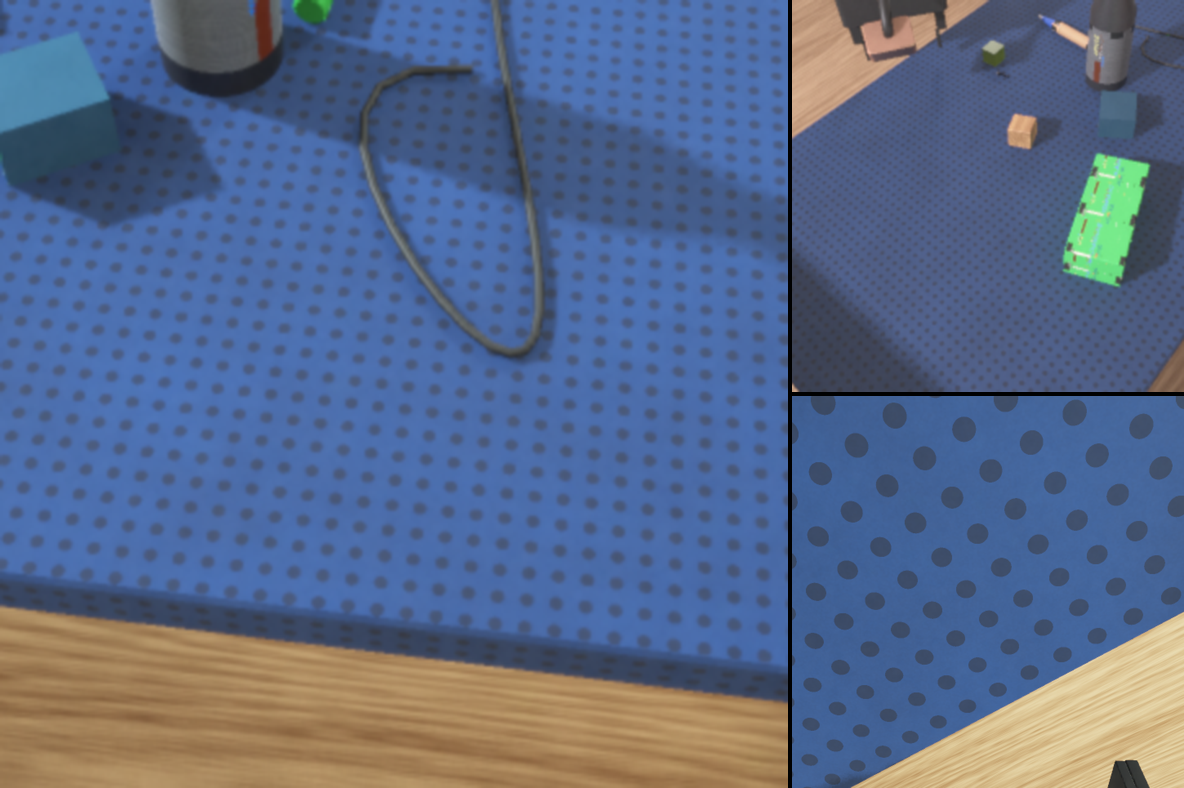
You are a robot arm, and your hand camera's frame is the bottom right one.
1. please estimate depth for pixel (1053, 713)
Pixel (1053, 713) lies at roughly 933 mm from the camera.
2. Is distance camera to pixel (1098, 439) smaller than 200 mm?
yes
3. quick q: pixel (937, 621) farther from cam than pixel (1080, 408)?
yes
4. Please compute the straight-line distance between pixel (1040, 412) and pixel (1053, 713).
Measured point to point, pixel (1040, 412) and pixel (1053, 713) are 907 mm apart.
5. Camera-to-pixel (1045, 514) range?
The distance from the camera to pixel (1045, 514) is 98 mm.
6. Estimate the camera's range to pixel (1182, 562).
Pixel (1182, 562) is at a depth of 106 mm.
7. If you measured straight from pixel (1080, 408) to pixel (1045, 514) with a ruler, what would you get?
Taking depth into account, pixel (1080, 408) and pixel (1045, 514) are 23 mm apart.
